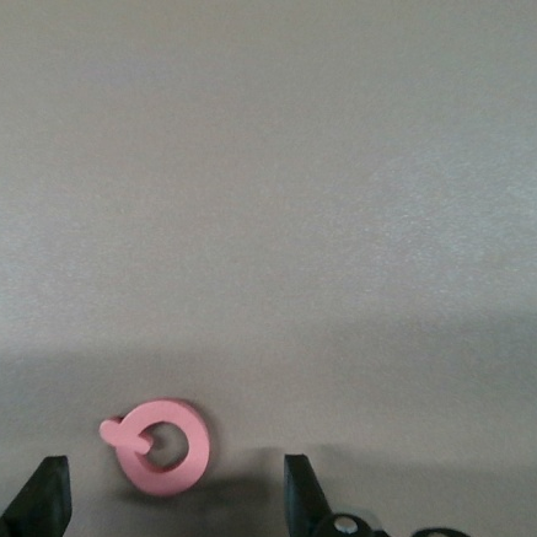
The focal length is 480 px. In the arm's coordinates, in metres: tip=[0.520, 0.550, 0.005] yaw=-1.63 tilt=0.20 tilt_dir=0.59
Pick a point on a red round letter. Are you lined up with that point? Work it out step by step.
Red round letter: at (161, 446)
Where the gripper would land: (176, 469)
Gap right in the image ≈ -0.007 m
Gap up in the image ≈ 0.006 m
Image right, in the arm's axes = (cos(yaw), sin(yaw)) = (cos(-1.63), sin(-1.63)) = (-0.059, -0.998)
Image up, in the arm's axes = (-sin(yaw), cos(yaw)) = (0.998, -0.059)
Move = gap right · image right + gap up · image up = -0.007 · (-0.059, -0.998) + 0.006 · (0.998, -0.059) = (0.006, 0.007) m
Target = tip + move = (0.520, 0.550) + (0.006, 0.007) = (0.526, 0.557) m
Distance to move = √(0.006² + 0.007²) = 0.009 m
Lined up (within 0.02 m)? 0.009 < 0.02, so yes
